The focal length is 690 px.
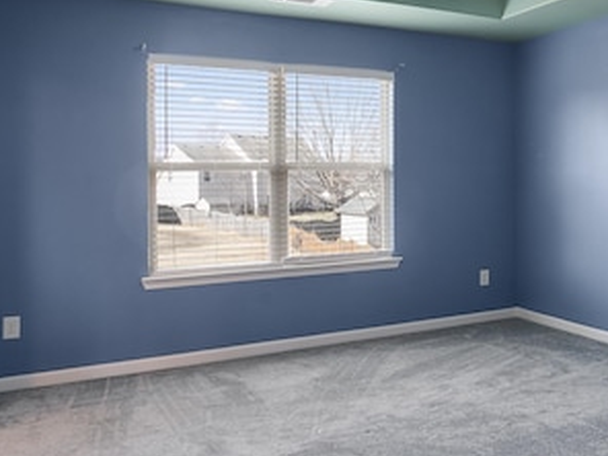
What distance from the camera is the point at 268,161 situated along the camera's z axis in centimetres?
494

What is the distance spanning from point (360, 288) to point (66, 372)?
1.97 meters

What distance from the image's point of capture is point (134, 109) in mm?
4597

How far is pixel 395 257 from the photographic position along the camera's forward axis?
17.4 ft

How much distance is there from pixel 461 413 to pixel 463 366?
0.87 m

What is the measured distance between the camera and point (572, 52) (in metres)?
4.92

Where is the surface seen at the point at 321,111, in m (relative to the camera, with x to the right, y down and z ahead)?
(0.14, -0.86, 5.08)

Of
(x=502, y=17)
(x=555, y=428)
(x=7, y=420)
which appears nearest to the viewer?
(x=555, y=428)

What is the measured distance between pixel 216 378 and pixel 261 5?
2.38 m

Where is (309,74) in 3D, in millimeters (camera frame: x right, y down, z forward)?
(50, -1111, 5007)

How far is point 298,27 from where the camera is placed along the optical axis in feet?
16.1

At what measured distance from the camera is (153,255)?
4.73 meters

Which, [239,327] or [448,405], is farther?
[239,327]

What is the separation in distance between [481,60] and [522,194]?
1.17m

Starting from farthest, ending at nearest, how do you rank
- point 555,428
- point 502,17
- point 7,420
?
point 502,17
point 7,420
point 555,428

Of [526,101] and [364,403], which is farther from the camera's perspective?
[526,101]

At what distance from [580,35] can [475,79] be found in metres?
0.93

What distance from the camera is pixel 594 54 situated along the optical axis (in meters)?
4.70

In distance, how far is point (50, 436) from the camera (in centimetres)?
365

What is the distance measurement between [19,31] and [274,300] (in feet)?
7.53

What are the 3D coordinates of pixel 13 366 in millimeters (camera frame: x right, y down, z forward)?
(-1638, 787, 4491)

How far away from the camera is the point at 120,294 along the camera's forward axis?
466 cm

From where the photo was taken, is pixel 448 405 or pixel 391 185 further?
pixel 391 185
